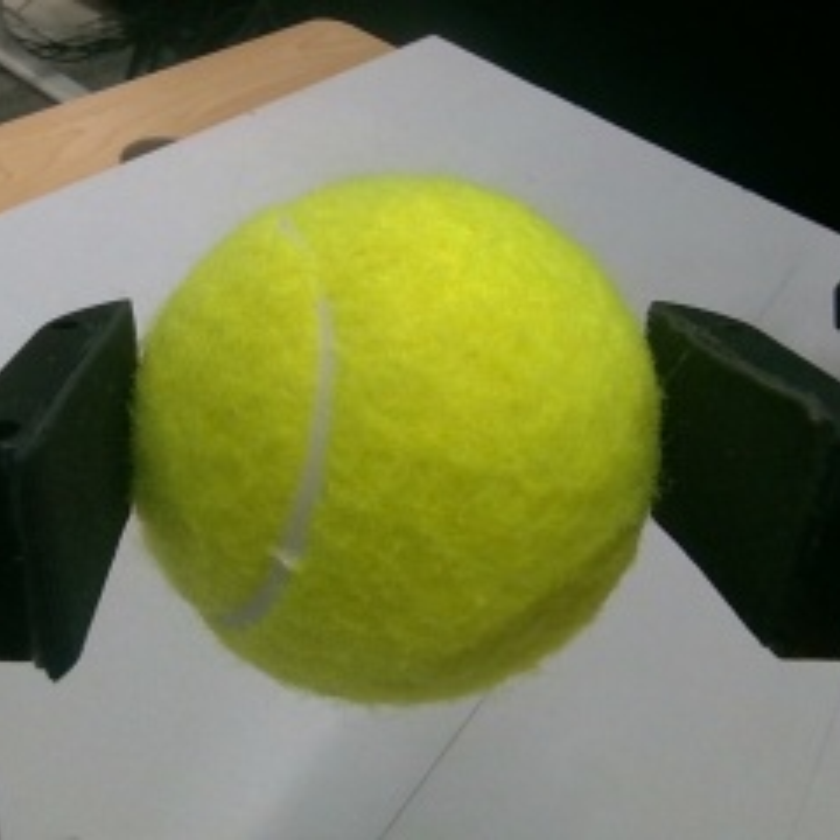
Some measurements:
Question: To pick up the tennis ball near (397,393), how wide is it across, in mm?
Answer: 66 millimeters

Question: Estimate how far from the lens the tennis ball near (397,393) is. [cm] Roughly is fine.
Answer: 8 centimeters

